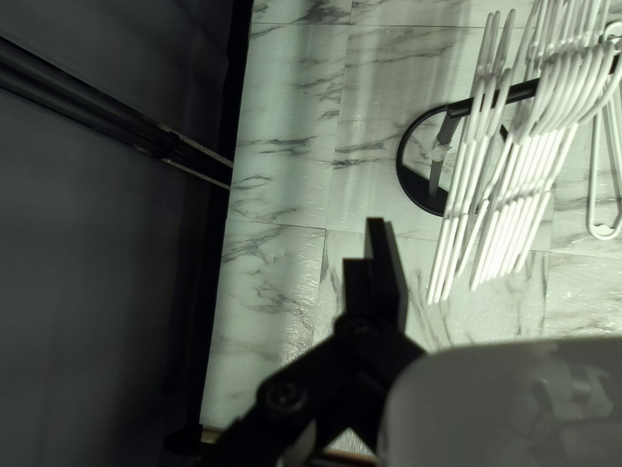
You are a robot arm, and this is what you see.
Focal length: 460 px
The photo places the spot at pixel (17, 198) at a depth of 50.5 cm.
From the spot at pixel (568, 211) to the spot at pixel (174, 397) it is 68.6 cm.
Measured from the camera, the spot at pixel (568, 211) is 62.1 cm away.
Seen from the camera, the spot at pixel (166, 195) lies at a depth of 77.7 cm.
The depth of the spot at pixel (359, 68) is 70.7 cm.
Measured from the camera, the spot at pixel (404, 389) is 7.8 cm away.
